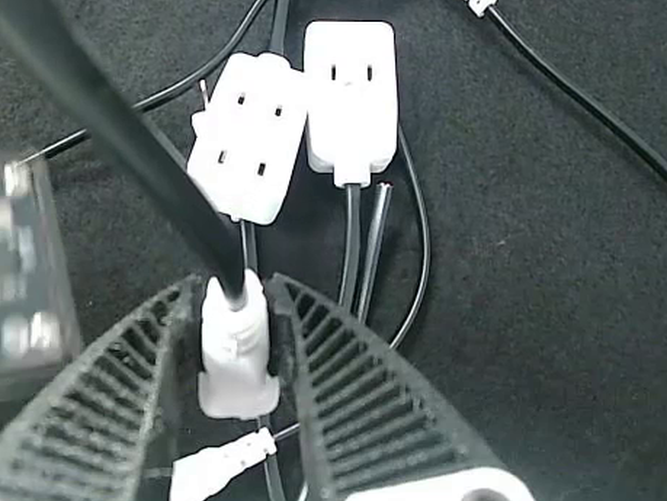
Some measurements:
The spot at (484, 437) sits 8 in from the camera.
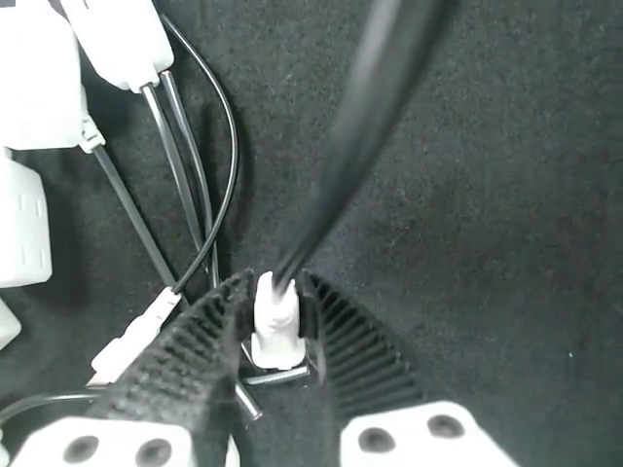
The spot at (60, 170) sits 8 in from the camera.
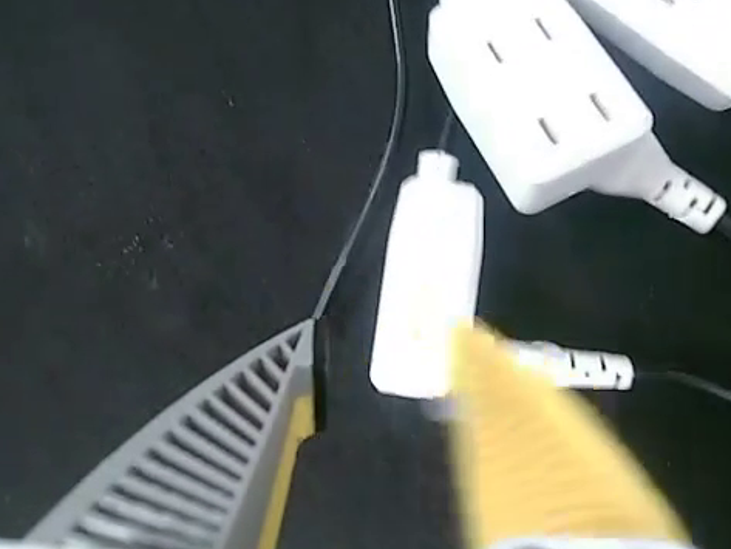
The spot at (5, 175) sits 8 in from the camera.
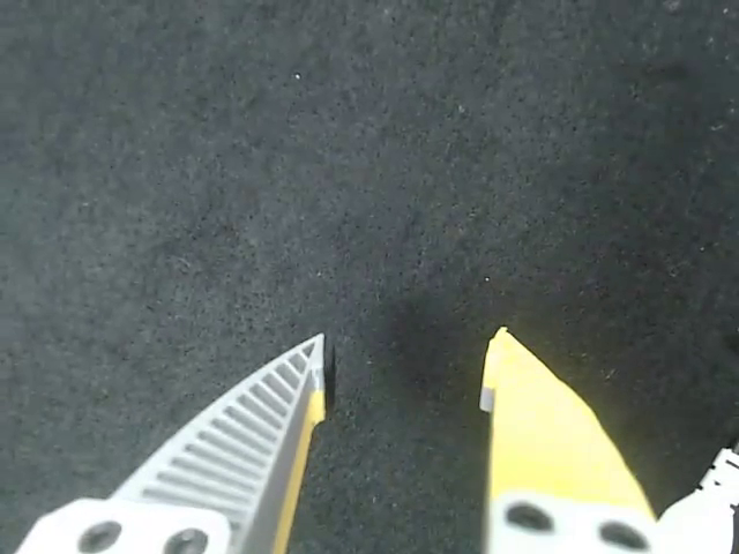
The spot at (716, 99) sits 6 in from the camera.
